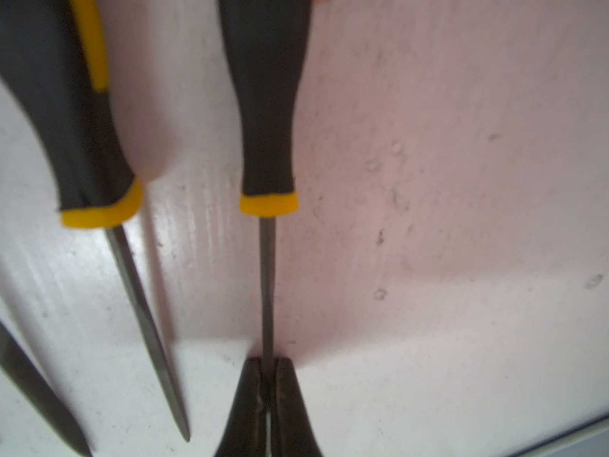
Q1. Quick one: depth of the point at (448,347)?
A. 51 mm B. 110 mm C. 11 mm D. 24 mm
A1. B. 110 mm

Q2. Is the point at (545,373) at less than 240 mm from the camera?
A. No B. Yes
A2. B. Yes

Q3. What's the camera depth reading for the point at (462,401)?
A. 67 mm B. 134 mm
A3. B. 134 mm

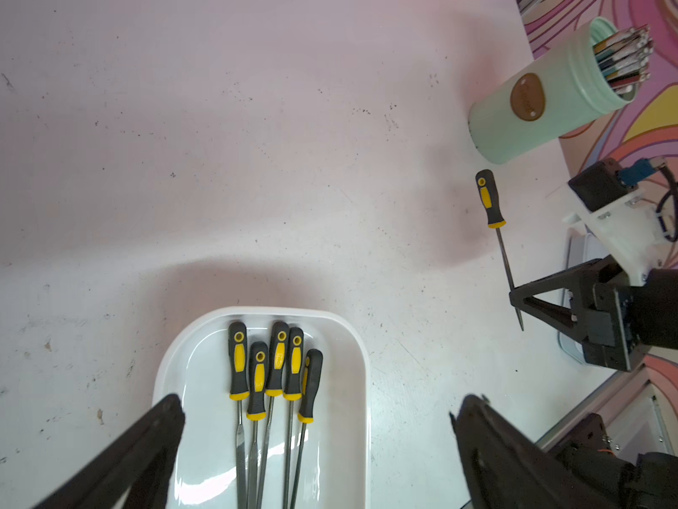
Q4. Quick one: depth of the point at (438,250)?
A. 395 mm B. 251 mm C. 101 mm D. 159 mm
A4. A. 395 mm

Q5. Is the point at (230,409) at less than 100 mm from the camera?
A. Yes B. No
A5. B. No

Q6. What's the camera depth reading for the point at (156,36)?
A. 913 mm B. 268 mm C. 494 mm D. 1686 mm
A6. B. 268 mm

